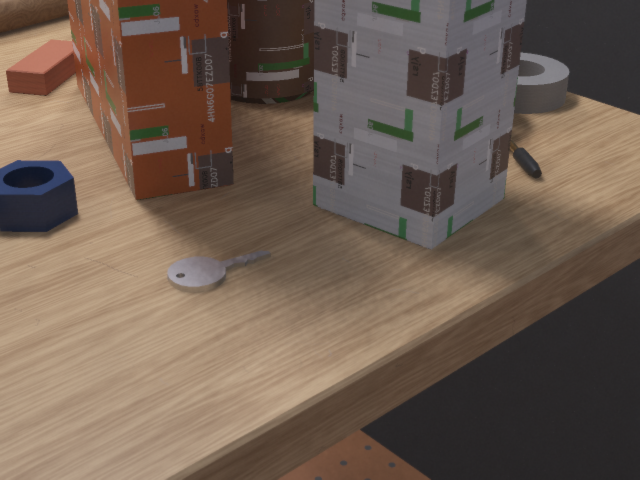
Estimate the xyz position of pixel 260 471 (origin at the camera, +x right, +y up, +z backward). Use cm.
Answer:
(-2.2, -8.5, -36.1)

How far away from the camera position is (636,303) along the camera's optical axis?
1.055 metres

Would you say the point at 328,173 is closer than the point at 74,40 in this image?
Yes

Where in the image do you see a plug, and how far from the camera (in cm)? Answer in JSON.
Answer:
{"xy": [525, 161], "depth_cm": 53.8}

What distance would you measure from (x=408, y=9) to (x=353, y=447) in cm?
114.5

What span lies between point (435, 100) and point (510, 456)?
3.091 ft

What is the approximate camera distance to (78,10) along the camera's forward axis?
582 millimetres

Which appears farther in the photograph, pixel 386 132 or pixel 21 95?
pixel 21 95

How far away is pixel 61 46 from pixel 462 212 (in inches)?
13.18

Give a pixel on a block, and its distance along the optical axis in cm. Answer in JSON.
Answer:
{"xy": [42, 69], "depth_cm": 63.2}

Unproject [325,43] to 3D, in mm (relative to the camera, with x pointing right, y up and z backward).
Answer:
(3, 91, -458)

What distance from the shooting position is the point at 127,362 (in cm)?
38.7

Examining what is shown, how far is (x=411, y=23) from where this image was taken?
16.66 inches

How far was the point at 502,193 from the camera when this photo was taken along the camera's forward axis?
50.8 cm

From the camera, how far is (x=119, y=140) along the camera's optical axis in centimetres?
52.3

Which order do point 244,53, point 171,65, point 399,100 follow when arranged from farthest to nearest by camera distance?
point 244,53
point 171,65
point 399,100

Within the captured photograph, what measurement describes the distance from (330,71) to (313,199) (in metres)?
0.071

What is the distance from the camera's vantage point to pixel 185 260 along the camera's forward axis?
1.474ft

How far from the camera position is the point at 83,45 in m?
0.589
